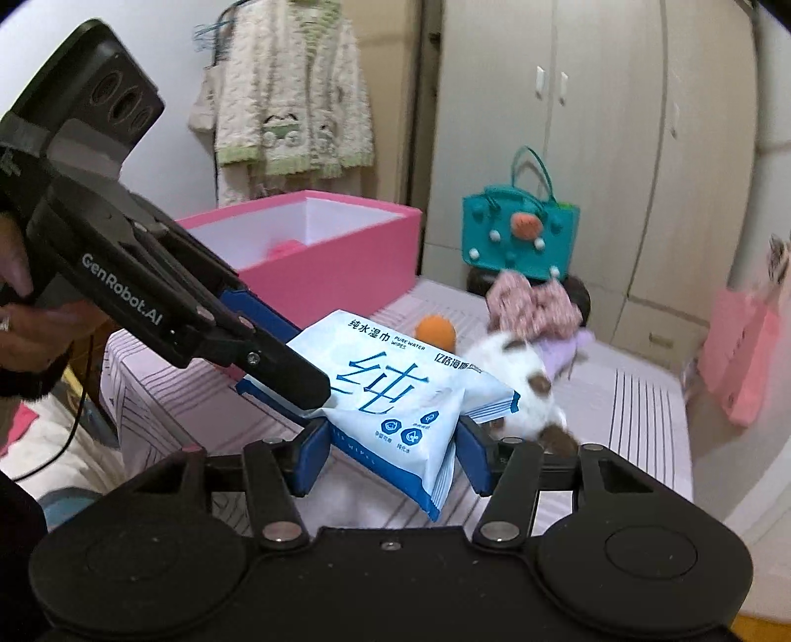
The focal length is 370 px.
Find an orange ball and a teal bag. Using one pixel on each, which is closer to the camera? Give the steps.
Orange ball: pixel (435, 331), depth ≈ 34.7 cm
Teal bag: pixel (490, 246), depth ≈ 94.2 cm
Compare the depths: 34.7 < 94.2
Closer: orange ball
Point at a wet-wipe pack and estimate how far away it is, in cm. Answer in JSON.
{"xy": [399, 397], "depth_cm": 15.2}
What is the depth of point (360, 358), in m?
0.176
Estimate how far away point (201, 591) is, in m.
0.038
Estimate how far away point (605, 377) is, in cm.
35.2
